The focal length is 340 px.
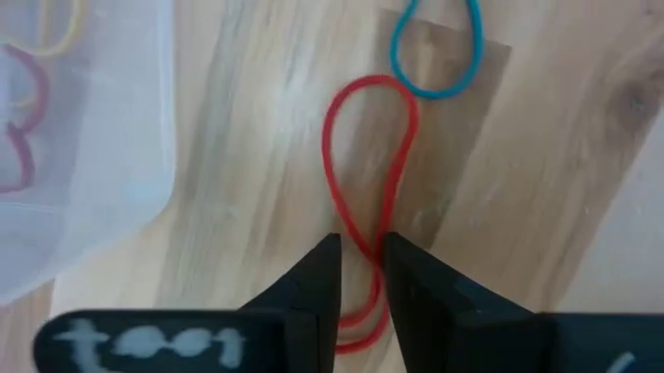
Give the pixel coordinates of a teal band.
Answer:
(438,47)

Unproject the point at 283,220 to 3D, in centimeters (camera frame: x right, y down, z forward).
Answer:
(-1.7, 1.0, 11.4)

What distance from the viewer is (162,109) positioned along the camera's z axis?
0.114 metres

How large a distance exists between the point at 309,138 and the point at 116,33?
0.245ft

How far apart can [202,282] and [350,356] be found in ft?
0.196

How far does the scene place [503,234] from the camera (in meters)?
0.105

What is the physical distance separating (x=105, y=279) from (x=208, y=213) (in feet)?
0.172

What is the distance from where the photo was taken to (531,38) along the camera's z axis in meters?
0.095

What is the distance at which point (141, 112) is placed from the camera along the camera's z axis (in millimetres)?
115

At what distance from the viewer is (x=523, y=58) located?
9.6cm

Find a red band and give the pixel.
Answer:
(365, 155)

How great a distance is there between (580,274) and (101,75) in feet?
0.561

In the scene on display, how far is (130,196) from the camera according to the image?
0.398 feet

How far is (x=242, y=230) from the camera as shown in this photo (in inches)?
4.62

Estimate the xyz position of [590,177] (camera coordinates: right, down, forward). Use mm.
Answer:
(76, -4, 98)

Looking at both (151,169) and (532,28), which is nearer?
(532,28)

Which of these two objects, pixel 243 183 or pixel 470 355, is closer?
pixel 470 355

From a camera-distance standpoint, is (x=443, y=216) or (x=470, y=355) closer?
(x=470, y=355)

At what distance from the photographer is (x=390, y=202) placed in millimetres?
108
